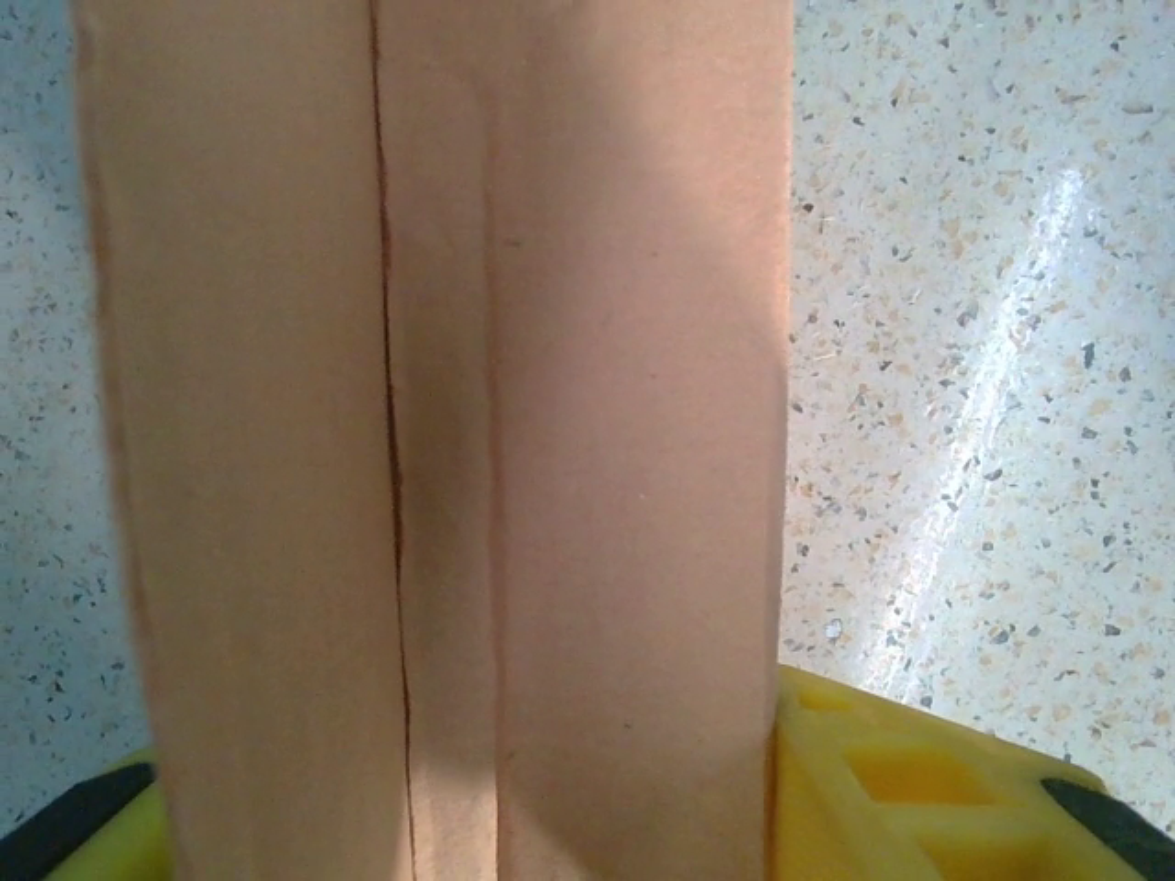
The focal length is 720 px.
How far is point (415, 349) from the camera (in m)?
0.07
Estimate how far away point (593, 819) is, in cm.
7.2
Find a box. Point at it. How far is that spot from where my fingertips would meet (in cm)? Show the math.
Where the fingertips would meet: pixel (597, 701), depth ~ 9.3 cm
Box: pixel (551, 368), depth ~ 6.6 cm
Ahead = object depth - fingertip depth = 6.6 - 9.3 = -2.7 cm
Right of the fingertips ~ -0.5 cm
Down from the fingertips ~ -4.1 cm
Distance = sqrt(ahead**2 + right**2 + down**2) = sqrt((-2.7)**2 + (-0.5)**2 + (-4.1)**2) = 4.9 cm
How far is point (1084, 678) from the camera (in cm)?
16.7
